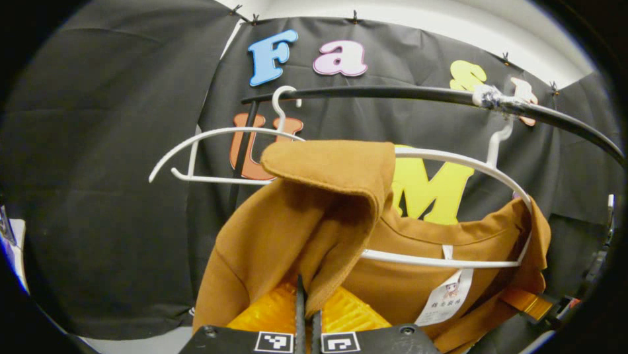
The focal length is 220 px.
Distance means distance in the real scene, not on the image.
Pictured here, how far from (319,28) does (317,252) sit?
43.02 inches

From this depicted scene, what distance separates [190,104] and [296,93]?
28.00 inches

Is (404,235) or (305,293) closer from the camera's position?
(305,293)

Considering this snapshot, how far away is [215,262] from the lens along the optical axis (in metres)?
0.14

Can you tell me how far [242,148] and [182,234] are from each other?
66.8cm

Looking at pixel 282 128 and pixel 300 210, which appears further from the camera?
pixel 282 128

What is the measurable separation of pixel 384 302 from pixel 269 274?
101 millimetres

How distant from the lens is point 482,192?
1.917 feet

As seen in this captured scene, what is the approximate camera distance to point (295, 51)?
0.79 m

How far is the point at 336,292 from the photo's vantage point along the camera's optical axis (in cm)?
10.6

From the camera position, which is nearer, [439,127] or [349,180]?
[349,180]

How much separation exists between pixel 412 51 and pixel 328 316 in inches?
38.96

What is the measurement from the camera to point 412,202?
649mm

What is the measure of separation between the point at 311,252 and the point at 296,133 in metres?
0.69

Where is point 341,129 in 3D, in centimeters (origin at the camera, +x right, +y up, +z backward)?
(9.6, 19.0, -72.0)

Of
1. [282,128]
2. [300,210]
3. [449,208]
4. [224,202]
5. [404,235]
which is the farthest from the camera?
[224,202]

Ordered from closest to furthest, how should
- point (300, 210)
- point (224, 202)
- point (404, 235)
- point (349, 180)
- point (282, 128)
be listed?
point (349, 180) < point (300, 210) < point (404, 235) < point (282, 128) < point (224, 202)

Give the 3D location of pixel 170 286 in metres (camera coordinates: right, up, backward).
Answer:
(-0.699, -0.597, -0.719)

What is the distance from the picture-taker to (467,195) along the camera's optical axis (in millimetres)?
599

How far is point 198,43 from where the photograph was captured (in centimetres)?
70.6

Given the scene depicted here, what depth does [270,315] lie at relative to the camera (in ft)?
0.27

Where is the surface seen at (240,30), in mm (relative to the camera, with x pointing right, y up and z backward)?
(-414, 964, -882)

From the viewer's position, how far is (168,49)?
0.59 m
